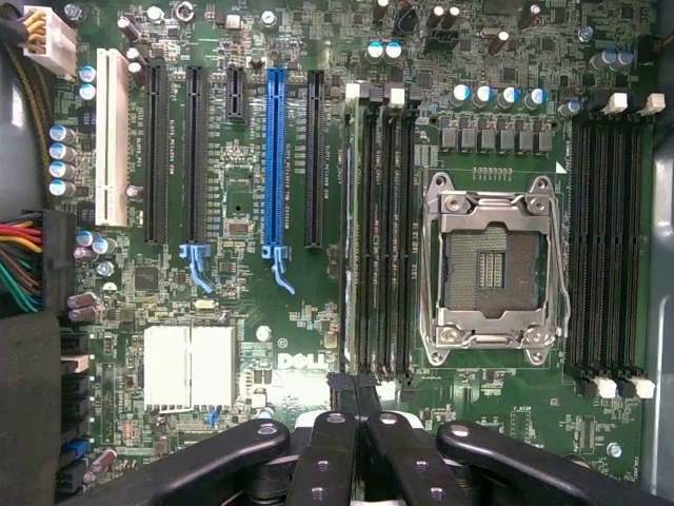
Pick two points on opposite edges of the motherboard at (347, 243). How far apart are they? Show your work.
Physical size ≈ 30.6 cm
Endpoints: (77, 243), (648, 243)
Apparent size = 648 − 77 = 571 px
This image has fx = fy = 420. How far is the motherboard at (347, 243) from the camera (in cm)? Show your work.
Distance from the camera = focal length × physical size ÷ apparent size = 420 × 30.6 ÷ 571 = 22.5 cm
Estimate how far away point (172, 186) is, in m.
0.218
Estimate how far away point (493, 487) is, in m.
0.094
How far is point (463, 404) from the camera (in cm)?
22.7
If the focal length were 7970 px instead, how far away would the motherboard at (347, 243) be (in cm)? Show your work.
Distance from the camera = focal length × physical size ÷ apparent size = 7970 × 30.6 ÷ 571 = 427.1 cm
